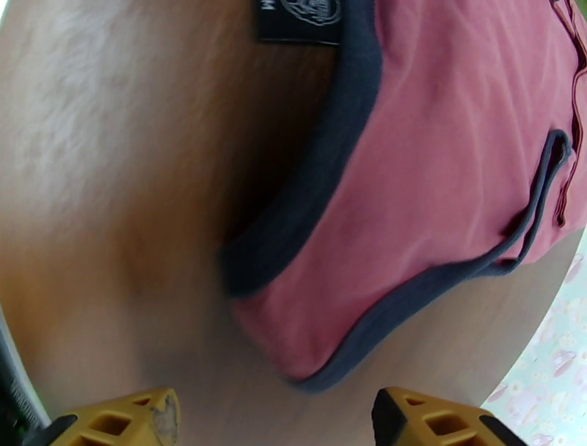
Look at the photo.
Checking: how far is pixel (x=401, y=37) from my camera right now (millimetres)? The camera is separated from pixel (x=401, y=37) by 86mm.
I need to know if pixel (x=265, y=265) is closer than 200mm to the camera. Yes
How far does the camera sit from pixel (x=252, y=132) (millimetres)? From the viewpoint of this photo, pixel (x=252, y=132) is 90mm away.
Pixel (x=495, y=202) is it farther from camera than pixel (x=326, y=81)? Yes
What's the camera depth reading for pixel (x=167, y=86) (millimetres)? Along the camera's viewing axis, pixel (x=167, y=86) is 74mm out.
